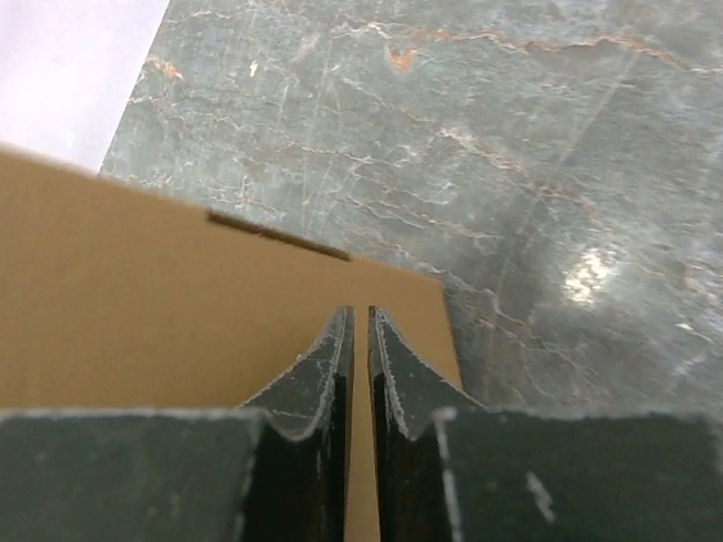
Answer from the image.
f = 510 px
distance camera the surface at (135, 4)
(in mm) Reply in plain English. Maybe 454 millimetres.
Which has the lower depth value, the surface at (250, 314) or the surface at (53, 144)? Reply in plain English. Going with the surface at (250, 314).
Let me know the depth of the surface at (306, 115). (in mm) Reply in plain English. Its depth is about 302 millimetres.
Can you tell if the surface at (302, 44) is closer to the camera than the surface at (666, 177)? Nope.
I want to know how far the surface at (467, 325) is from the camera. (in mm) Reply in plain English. Close to 228 millimetres.
